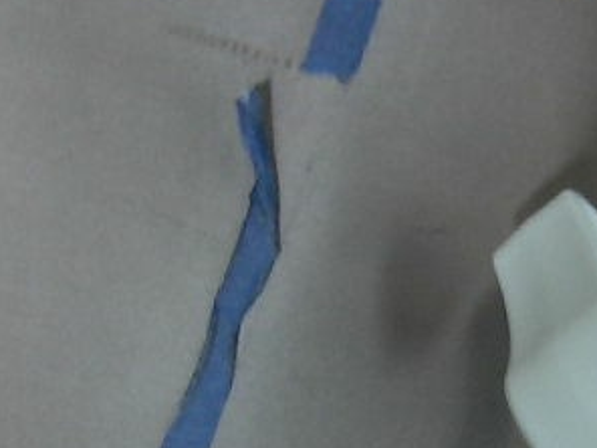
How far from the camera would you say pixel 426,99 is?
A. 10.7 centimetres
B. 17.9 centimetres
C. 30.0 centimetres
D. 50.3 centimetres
B. 17.9 centimetres
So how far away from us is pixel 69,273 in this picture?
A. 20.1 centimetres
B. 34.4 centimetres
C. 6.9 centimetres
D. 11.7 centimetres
A. 20.1 centimetres
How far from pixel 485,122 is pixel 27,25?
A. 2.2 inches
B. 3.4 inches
B. 3.4 inches
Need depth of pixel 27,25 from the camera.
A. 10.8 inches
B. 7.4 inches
B. 7.4 inches
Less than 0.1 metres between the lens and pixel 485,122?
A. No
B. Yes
A. No
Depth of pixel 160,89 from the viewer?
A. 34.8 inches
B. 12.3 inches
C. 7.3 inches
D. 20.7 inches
C. 7.3 inches
